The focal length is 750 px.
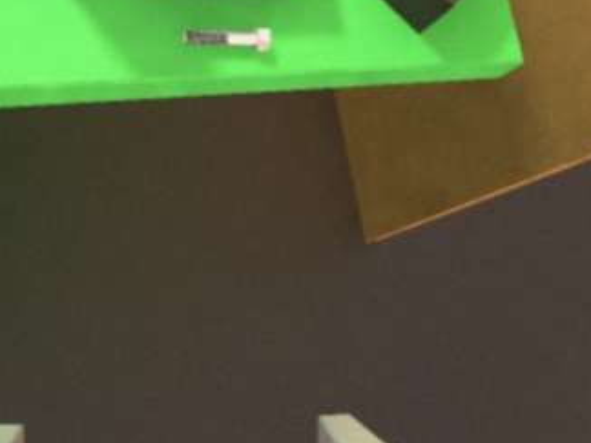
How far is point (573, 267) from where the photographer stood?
1603 millimetres

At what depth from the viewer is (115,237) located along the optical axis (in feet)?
4.02

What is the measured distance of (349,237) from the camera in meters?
1.41

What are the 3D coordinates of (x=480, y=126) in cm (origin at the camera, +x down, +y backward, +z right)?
(-13.3, -111.0, 25.8)

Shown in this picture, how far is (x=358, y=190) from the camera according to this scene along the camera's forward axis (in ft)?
4.67

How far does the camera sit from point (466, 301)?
1.48 metres

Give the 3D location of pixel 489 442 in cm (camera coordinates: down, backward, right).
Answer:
(40.9, -143.1, 35.6)

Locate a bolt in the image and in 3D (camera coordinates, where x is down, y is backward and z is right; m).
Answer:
(230, 39), at (-0.109, -0.455, -0.039)

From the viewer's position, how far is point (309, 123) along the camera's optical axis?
142.5 centimetres

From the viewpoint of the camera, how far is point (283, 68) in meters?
0.48

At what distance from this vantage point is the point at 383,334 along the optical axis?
139.0cm
